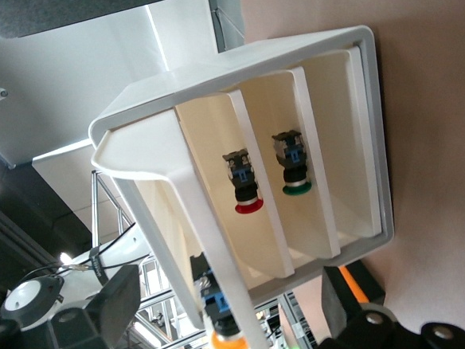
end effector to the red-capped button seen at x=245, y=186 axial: 9.1 in.
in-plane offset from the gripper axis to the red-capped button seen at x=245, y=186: 0.2 in right / 0.6 in up.
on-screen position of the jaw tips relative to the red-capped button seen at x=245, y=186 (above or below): Below.
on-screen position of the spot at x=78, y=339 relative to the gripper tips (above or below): Below.
